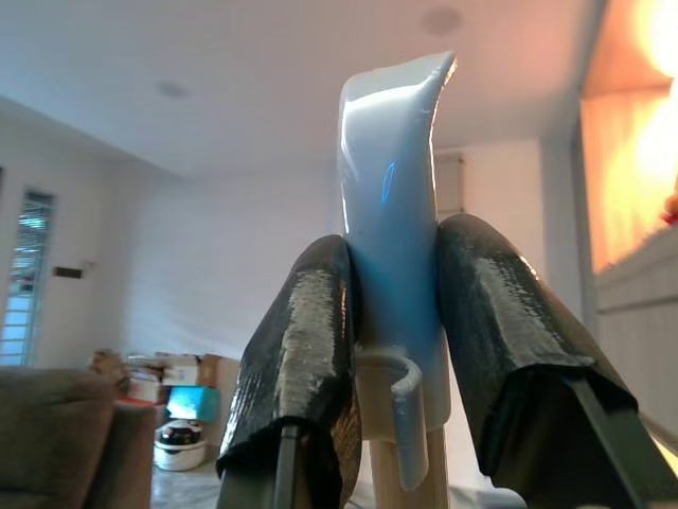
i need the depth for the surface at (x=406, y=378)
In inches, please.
3.3 in.
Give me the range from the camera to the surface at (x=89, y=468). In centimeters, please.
85.4 cm.
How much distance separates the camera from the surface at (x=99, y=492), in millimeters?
871 mm.
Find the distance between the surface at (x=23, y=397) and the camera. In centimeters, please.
85.6 cm.
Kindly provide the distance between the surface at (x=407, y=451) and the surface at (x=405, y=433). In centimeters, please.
0.5 cm.
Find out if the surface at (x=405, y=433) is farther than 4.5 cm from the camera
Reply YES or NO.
YES.
